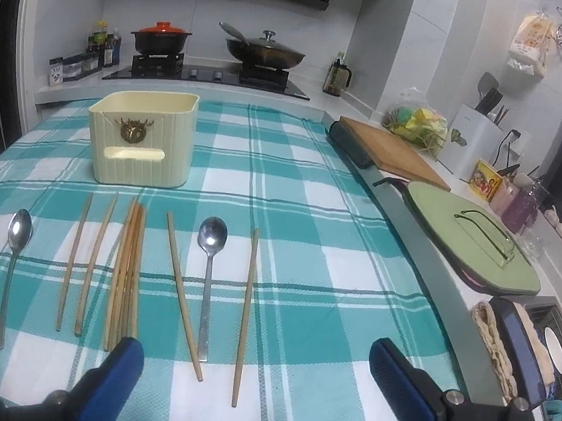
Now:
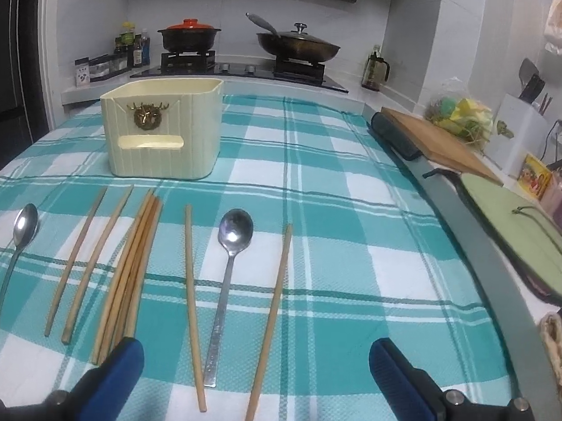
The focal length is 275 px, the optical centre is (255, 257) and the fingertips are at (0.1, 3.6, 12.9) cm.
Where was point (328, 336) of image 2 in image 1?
[293, 320]
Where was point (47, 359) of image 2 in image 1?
[62, 350]
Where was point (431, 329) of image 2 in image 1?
[376, 314]
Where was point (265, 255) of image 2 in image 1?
[237, 255]
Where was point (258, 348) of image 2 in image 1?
[237, 329]
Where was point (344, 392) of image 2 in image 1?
[307, 362]
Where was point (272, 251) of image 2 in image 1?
[243, 251]
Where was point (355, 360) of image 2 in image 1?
[315, 338]
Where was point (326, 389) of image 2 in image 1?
[293, 360]
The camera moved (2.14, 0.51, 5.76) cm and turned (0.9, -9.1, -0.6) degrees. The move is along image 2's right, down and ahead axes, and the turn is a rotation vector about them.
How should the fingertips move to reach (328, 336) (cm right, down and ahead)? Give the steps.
In image 1: (293, 320)
Lens distortion: too large to triangulate
Estimated depth ≈ 21.4 cm
Right of the camera ≈ 6.1 cm
Down from the camera ≈ 6.5 cm
From the fingertips = (right, down, depth) - fingertips = (6.1, 6.5, 21.4) - (0.1, 3.6, 12.9) = (6.0, 2.9, 8.5) cm
If I closed now, would that point be between the fingertips? no
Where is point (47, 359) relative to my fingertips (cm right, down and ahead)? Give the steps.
In image 1: (62, 350)
Lens distortion: too large to triangulate
Estimated depth ≈ 16.4 cm
Right of the camera ≈ -16.8 cm
Down from the camera ≈ 8.3 cm
From the fingertips = (right, down, depth) - fingertips = (-16.8, 8.3, 16.4) - (0.1, 3.6, 12.9) = (-16.9, 4.7, 3.5) cm
If I closed now, would that point be between the fingertips? no
